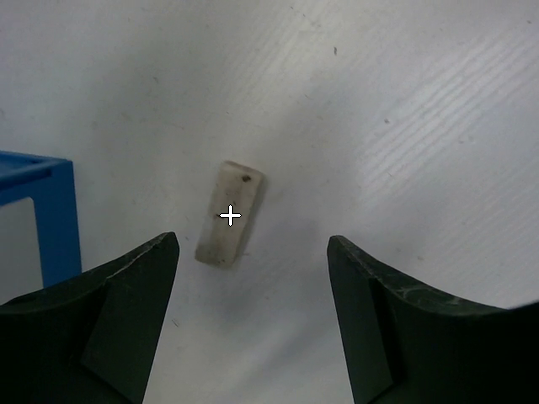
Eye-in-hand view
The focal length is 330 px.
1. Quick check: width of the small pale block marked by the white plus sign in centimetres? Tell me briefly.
Around 2.1 cm, I'd say.
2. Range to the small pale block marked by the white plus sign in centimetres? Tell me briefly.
Around 16.3 cm.
